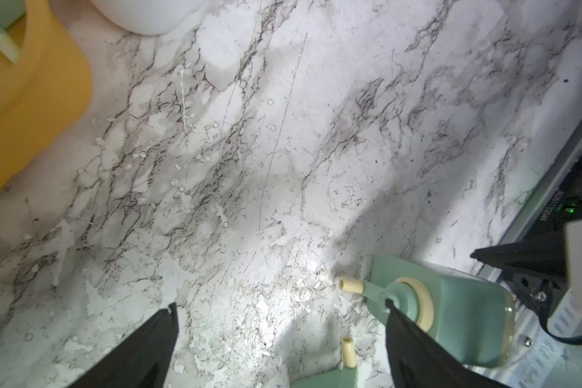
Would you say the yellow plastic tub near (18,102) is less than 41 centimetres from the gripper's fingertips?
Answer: yes
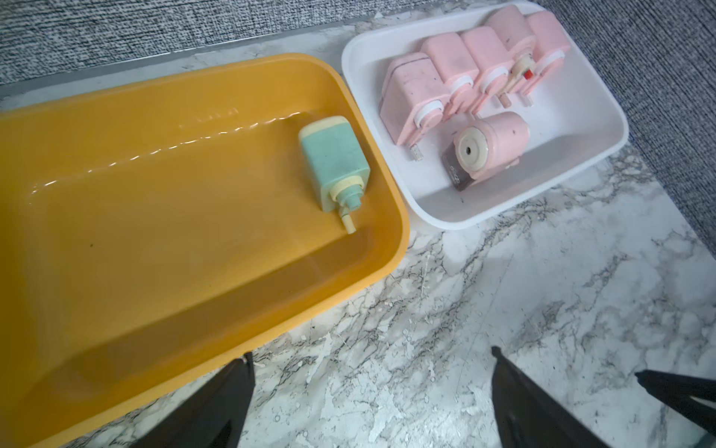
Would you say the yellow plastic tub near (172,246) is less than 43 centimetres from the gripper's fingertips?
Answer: yes
